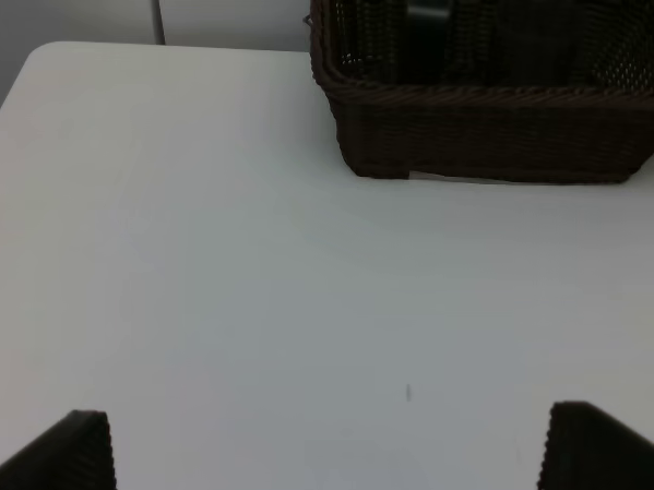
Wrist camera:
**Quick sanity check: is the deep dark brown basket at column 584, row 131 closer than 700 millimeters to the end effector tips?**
Yes.

